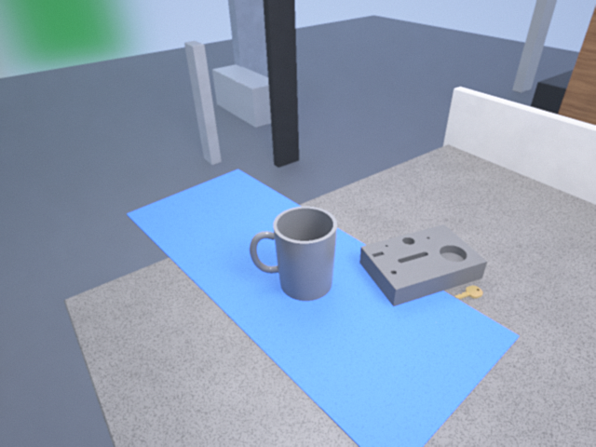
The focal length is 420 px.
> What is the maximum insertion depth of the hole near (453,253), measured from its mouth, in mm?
13
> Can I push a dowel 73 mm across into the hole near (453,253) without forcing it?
Nope.
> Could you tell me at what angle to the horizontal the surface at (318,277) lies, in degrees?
87
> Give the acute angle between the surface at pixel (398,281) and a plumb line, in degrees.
89
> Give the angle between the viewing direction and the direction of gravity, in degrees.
55
